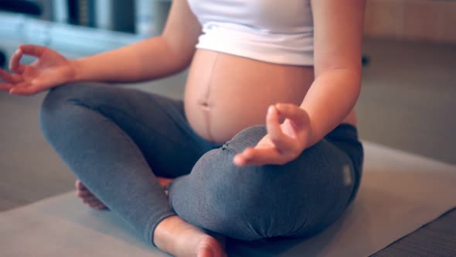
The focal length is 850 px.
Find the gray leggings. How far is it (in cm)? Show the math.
Pixel: (198, 166)
Endpoints: (42, 128), (348, 203)
Size in pixels = sqrt((348 - 42)^2 + (203 - 128)^2) = 315 px
Real size: about 62.0 cm
Depth = focal length * real size / size in pixels = 850 * 62.0 / 315 = 167.3 cm
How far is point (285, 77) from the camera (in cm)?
168.9
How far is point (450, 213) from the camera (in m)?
1.870
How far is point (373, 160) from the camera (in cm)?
220.8
